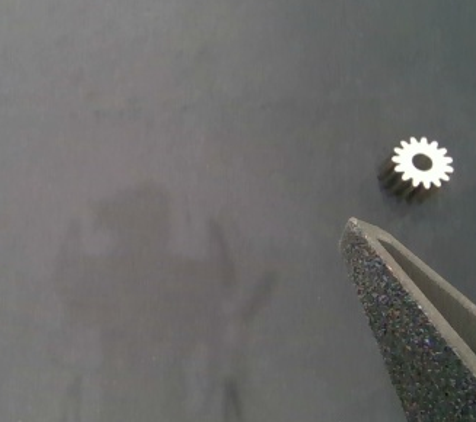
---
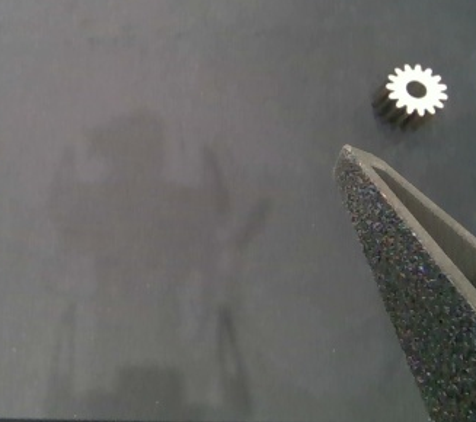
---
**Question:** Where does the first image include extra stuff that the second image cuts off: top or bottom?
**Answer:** top

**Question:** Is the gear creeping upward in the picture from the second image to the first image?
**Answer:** no

